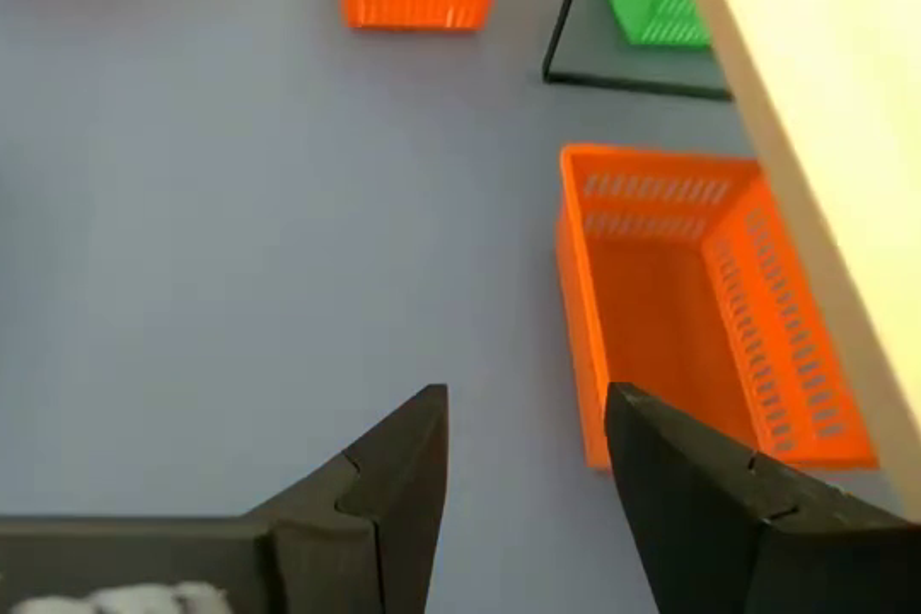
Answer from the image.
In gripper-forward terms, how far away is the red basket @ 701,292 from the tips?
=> 0.191m in the pointing direction.
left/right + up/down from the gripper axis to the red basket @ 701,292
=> You'd move 0.114m right and 0.041m down.
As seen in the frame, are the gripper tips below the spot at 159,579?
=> No.
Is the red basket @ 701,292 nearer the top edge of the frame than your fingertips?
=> Yes.
